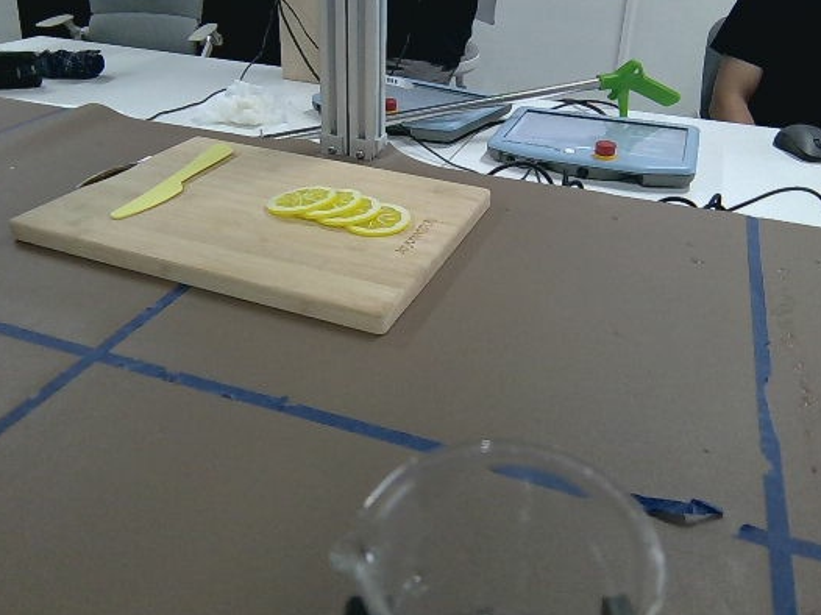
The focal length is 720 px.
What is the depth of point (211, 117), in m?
1.194
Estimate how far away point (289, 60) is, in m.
1.440
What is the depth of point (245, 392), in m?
0.424
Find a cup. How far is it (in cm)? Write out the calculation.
Location: (487, 529)
Edges: (351, 529), (653, 529)
Apparent span = 653 − 351 = 302 px
True span ≈ 14.2 cm
Depth = focal length × true span ÷ apparent span = 720 × 14.2 ÷ 302 = 33.9 cm
